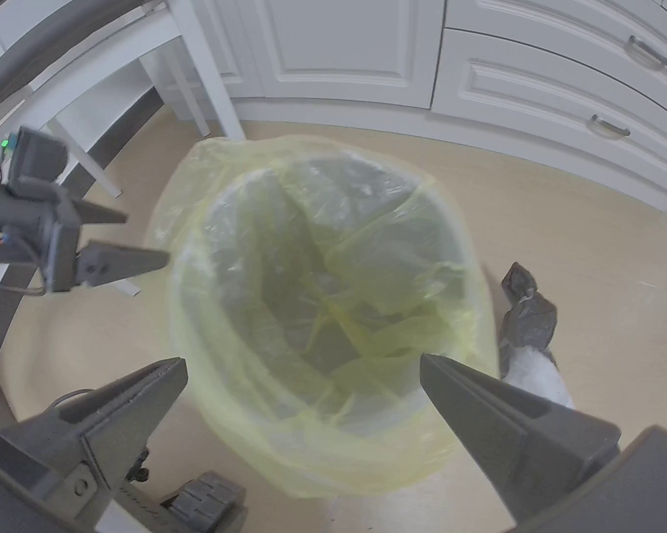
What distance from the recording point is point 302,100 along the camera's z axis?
1.783ft

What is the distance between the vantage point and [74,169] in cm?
52.9

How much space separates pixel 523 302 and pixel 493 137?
40.5 cm

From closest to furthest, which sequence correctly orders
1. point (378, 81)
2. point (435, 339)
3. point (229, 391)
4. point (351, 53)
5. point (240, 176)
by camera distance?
point (229, 391) < point (435, 339) < point (240, 176) < point (351, 53) < point (378, 81)

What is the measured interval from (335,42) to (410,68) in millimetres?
156

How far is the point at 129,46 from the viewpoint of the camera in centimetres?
15.9

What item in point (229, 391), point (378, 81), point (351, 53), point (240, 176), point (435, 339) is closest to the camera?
point (229, 391)

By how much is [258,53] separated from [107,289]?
643 millimetres

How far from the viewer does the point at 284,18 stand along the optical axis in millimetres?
352

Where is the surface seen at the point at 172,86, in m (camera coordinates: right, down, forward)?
(-0.468, -0.526, 0.541)

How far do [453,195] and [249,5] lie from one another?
569mm

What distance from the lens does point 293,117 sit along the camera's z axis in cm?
60.2

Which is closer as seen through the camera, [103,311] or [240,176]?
[240,176]

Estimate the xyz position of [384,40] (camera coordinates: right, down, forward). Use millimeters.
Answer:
(110, -412, 365)

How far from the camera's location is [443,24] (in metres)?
0.309

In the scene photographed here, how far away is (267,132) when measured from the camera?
61.5 centimetres

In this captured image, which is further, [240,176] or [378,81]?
[378,81]

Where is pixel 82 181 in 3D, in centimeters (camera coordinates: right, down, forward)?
(-83.8, -26.5, 57.1)

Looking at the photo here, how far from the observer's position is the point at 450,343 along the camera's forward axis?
15.7cm

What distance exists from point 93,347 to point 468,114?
0.934 meters

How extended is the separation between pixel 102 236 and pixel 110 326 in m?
0.285

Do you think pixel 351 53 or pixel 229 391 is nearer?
pixel 229 391

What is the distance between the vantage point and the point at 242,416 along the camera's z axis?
135 mm
